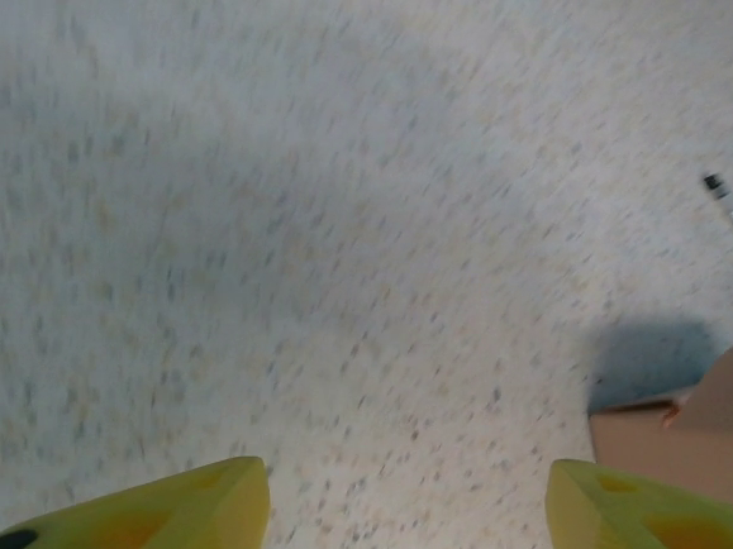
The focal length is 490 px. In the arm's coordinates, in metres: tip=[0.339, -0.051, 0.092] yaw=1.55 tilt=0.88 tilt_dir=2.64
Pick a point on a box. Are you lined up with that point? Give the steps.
Box: pixel (724, 437)
Where the gripper would land if lowered vertically: (289, 466)
Error right in the picture ~ 0.127 m
Error up in the picture ~ 0.010 m
Picture right, in the arm's axes = (cos(yaw), sin(yaw)) = (cos(1.55), sin(1.55)) = (0.021, 1.000)
Picture up, in the arm's axes = (-sin(yaw), cos(yaw)) = (-1.000, 0.021)
Move = error right * picture right + error up * picture up = 0.127 * (0.021, 1.000) + 0.010 * (-1.000, 0.021) = (-0.007, 0.127) m
New position = tip + move = (0.339, -0.051) + (-0.007, 0.127) = (0.332, 0.076) m
Distance to move = sqrt((-0.007)**2 + 0.127**2) = 0.127 m
Lined up (within 0.02 m)? 0.127 >= 0.02, so no
